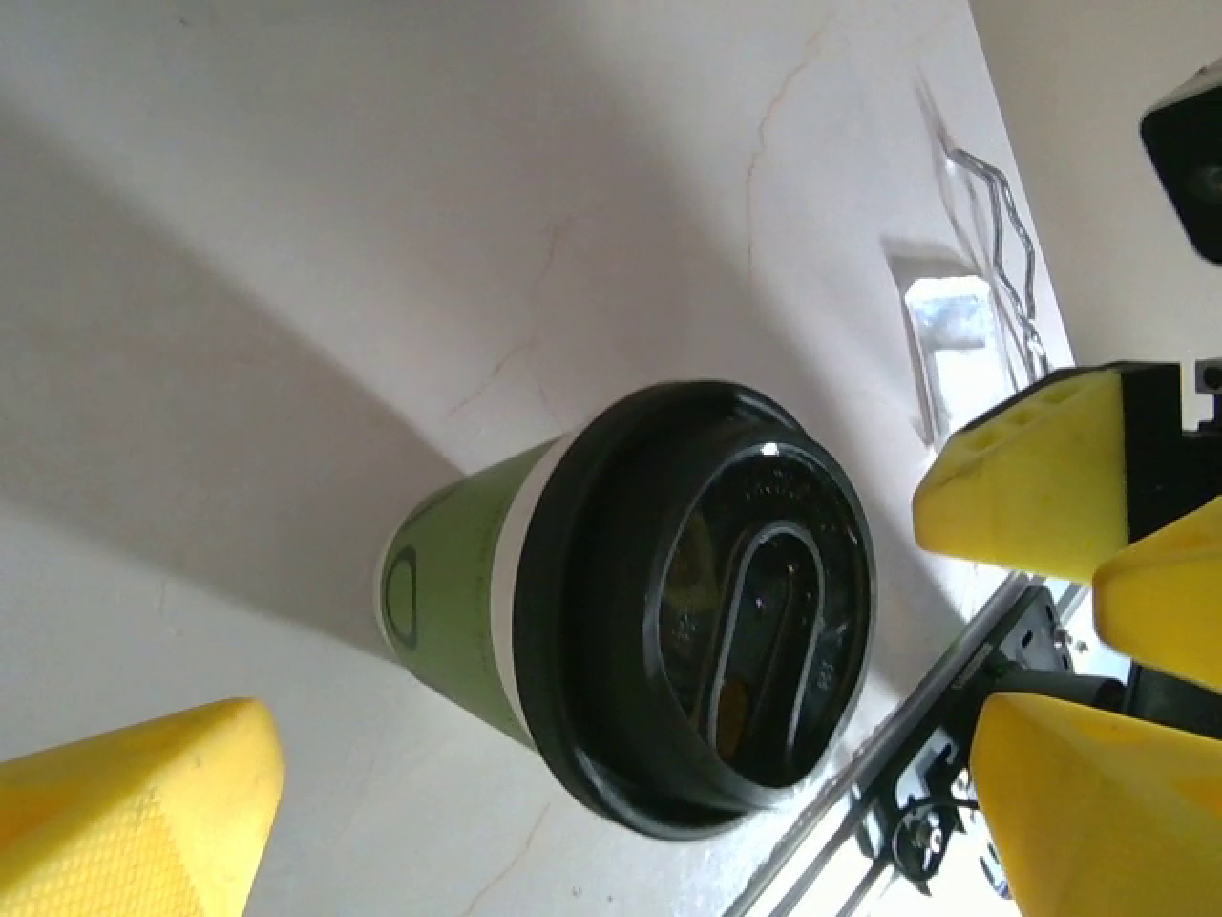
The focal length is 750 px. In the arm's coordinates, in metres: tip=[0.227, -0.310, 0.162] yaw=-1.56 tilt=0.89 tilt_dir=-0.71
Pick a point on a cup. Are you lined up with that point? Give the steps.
Cup: at (478, 591)
Where the gripper would land, going straight down: (296, 661)
Gap right in the picture ≈ 0.009 m
Gap up in the picture ≈ 0.019 m
Picture right, in the arm's axes = (cos(yaw), sin(yaw)) = (cos(-1.56), sin(-1.56)) = (0.011, -1.000)
Picture up, in the arm's axes = (-sin(yaw), cos(yaw)) = (1.000, 0.011)
Move = gap right × picture right + gap up × picture up = 0.009 × (0.011, -1.000) + 0.019 × (1.000, 0.011) = (0.019, -0.009) m
Target = tip + move = (0.227, -0.310) + (0.019, -0.009) = (0.246, -0.319) m
Distance to move = √(0.019² + (-0.009)²) = 0.021 m
Lined up (within 0.02 m)? 0.021 ≥ 0.02, so no
